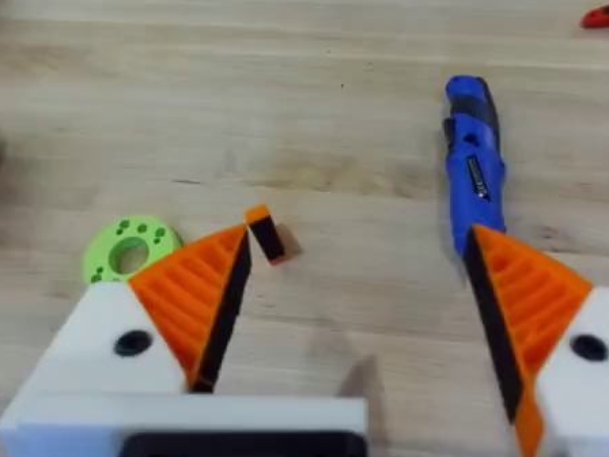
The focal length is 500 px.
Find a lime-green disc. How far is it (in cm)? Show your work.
Location: (137, 229)
Opposite edges: (84, 272), (164, 224)
Size in the image = √((164 − 84)² + (272 − 224)²) = 93 px
True size ≈ 8.4 cm
Distance from the camera = focal length × true size ÷ size in the image = 500 × 8.4 ÷ 93 = 45.2 cm
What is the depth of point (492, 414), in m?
0.402
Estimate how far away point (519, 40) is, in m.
0.586
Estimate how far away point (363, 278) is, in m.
0.463
